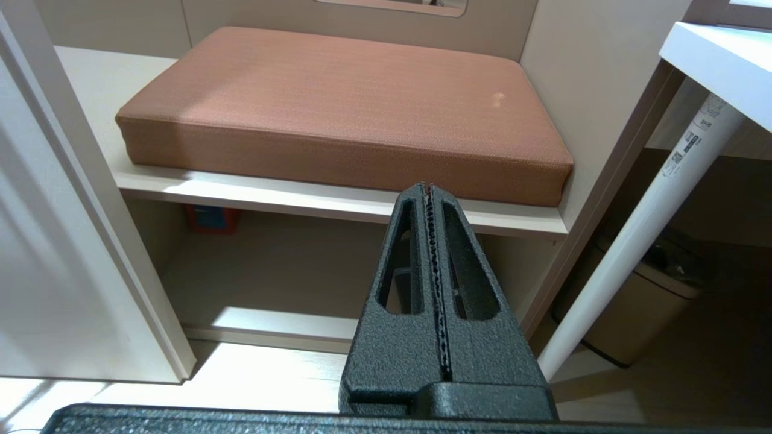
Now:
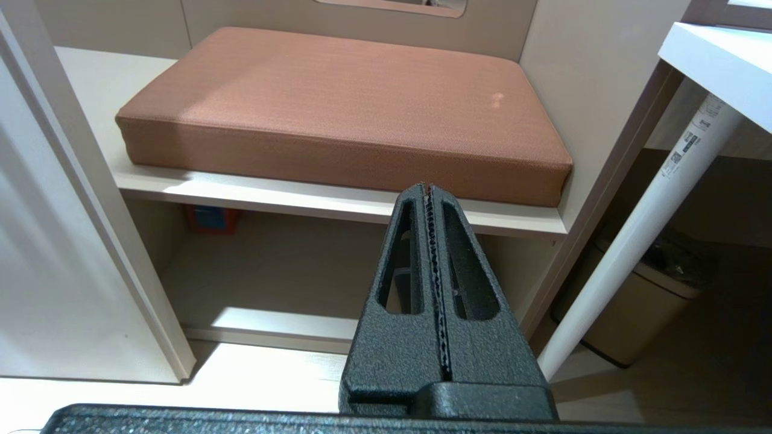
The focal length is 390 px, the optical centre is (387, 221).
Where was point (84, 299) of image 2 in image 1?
[84, 299]
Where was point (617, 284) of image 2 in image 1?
[618, 284]
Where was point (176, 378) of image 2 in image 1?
[176, 378]
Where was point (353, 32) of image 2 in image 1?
[353, 31]
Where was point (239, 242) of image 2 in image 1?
[239, 242]
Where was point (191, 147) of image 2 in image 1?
[192, 147]
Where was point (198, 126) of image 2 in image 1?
[198, 126]
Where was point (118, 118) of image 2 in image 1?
[118, 118]
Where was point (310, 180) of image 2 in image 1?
[311, 180]
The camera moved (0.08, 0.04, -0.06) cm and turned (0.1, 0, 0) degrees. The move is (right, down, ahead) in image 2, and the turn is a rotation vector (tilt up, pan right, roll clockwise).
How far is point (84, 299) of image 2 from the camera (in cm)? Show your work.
Match in image 1: (84, 299)
Lens distortion: small
Without the rotation = (84, 299) rotated by (-0.1, 0, 0) degrees = (84, 300)
Parallax in y = 300 − 299 = 1 px, too small to triangulate
Estimated depth ≈ 59.2 cm
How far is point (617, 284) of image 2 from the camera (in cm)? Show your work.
Match in image 1: (618, 284)
Lens distortion: small
Without the rotation = (618, 284) rotated by (-0.1, 0, 0) degrees = (618, 285)
Parallax in x = 618 − 617 = 1 px, too small to triangulate
Estimated depth ≈ 54.1 cm
